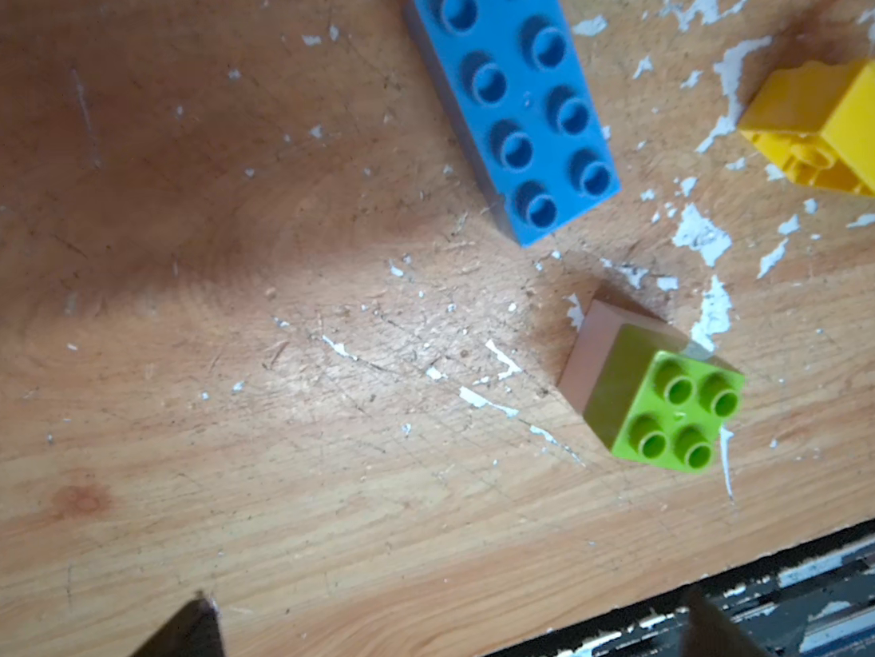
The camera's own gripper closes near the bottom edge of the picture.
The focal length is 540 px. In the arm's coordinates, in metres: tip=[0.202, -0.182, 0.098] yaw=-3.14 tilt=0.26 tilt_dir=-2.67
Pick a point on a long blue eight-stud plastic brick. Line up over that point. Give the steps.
Long blue eight-stud plastic brick: at (489, 24)
Going straight down, the gripper lands at: (380, 395)
Offset right in the picture: about 0.027 m
Offset up in the picture: about 0.098 m
Picture right, in the arm's axes = (cos(yaw), sin(yaw)) = (cos(-3.14), sin(-3.14)) = (-1.000, -0.002)
Picture up, in the arm's axes = (-sin(yaw), cos(yaw)) = (0.002, -1.000)
Move = offset right * picture right + offset up * picture up = 0.027 * (-1.000, -0.002) + 0.098 * (0.002, -1.000) = (-0.027, -0.098) m
Target = tip + move = (0.202, -0.182) + (-0.027, -0.098) = (0.175, -0.280) m
Distance to move = sqrt((-0.027)^2 + (-0.098)^2) = 0.102 m
Already lined up (within 0.02 m)? 0.102 >= 0.02, so no
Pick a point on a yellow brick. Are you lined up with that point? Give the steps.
Yellow brick: at (841, 133)
Going straight down, the gripper lands at: (380, 395)
Offset right in the picture: about 0.119 m
Offset up in the picture: about 0.075 m
Picture right, in the arm's axes = (cos(yaw), sin(yaw)) = (cos(-3.14), sin(-3.14)) = (-1.000, -0.002)
Picture up, in the arm's axes = (-sin(yaw), cos(yaw)) = (0.002, -1.000)
Move = offset right * picture right + offset up * picture up = 0.119 * (-1.000, -0.002) + 0.075 * (0.002, -1.000) = (-0.119, -0.075) m
Target = tip + move = (0.202, -0.182) + (-0.119, -0.075) = (0.083, -0.257) m
Distance to move = sqrt((-0.119)^2 + (-0.075)^2) = 0.141 m
Lined up (within 0.02 m)? 0.141 >= 0.02, so no
